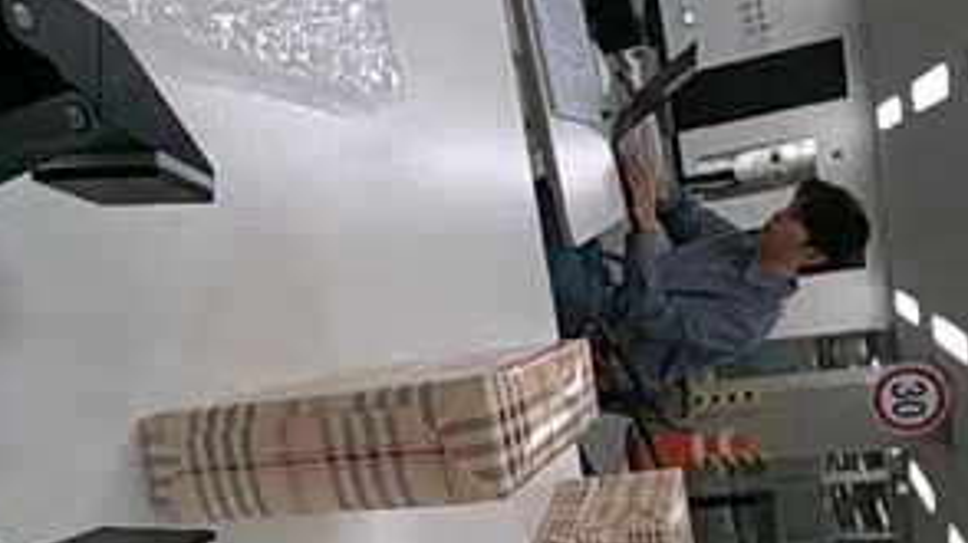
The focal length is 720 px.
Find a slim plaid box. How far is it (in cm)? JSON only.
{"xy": [357, 445], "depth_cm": 17.1}
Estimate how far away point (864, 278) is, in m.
7.372
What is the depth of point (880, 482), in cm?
780.4
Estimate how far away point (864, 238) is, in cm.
165.7
